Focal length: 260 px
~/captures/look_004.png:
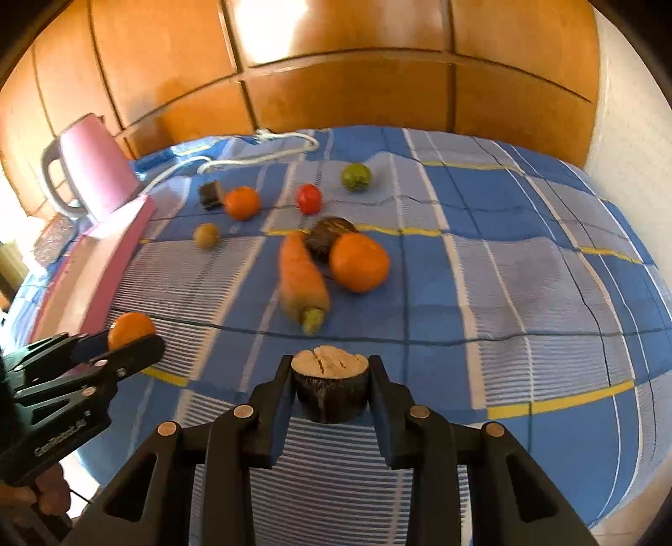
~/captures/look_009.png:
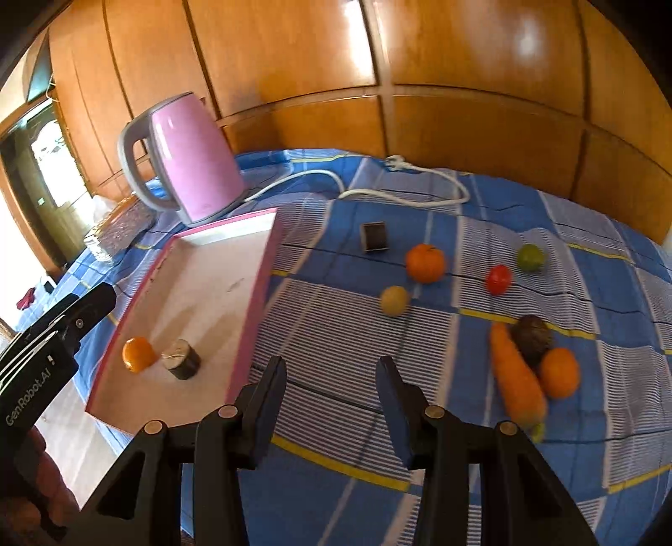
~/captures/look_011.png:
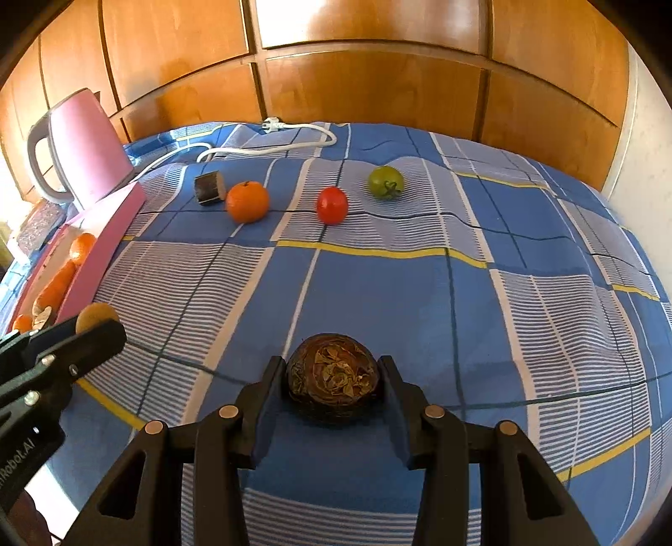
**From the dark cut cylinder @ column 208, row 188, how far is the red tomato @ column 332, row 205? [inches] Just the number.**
5.2

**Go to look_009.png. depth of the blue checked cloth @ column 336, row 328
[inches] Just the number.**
8.6

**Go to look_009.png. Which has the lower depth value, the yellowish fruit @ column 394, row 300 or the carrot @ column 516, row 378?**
carrot

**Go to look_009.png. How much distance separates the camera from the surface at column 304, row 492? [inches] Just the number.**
5.1

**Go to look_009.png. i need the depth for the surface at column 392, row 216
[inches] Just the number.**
11.7

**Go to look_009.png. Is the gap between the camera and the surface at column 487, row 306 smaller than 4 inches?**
no

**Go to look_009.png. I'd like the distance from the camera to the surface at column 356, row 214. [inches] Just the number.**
12.2

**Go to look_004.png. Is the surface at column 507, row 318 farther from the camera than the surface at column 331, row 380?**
yes

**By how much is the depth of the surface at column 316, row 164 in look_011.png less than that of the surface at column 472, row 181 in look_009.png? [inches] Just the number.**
3.9

